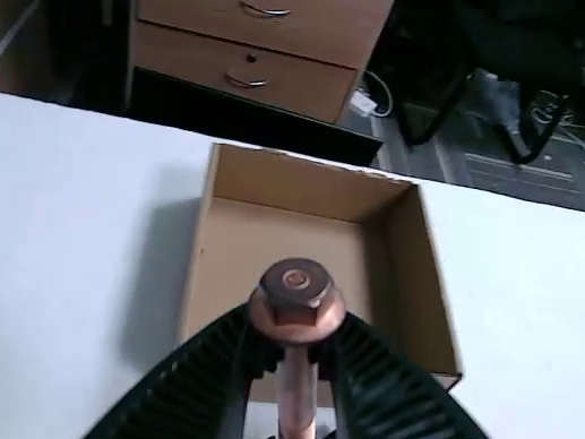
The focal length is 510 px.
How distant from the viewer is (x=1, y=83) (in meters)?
1.221

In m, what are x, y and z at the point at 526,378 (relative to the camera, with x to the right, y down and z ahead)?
(0.167, 0.113, 0.357)

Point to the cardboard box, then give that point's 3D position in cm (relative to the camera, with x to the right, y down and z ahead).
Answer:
[413,273], at (8.4, 3.7, 35.0)

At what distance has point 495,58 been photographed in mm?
1508

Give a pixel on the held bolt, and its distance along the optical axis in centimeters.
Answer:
(297, 295), 11.5 centimeters

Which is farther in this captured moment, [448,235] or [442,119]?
[442,119]

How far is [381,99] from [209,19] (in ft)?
3.353

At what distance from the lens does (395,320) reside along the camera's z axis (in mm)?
357

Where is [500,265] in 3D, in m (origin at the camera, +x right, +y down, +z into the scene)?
(0.178, 0.039, 0.430)

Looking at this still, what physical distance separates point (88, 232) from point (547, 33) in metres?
1.839

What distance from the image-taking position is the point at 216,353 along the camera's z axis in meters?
0.108

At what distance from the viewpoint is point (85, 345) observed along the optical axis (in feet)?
0.950

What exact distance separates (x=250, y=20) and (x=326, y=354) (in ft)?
3.571

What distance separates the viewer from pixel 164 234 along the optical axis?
0.359 metres

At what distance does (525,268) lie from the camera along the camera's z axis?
0.435 metres

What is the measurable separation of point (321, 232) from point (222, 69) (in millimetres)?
893

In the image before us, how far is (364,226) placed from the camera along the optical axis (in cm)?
41.9

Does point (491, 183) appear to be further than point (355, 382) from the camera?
Yes

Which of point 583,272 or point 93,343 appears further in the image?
point 583,272
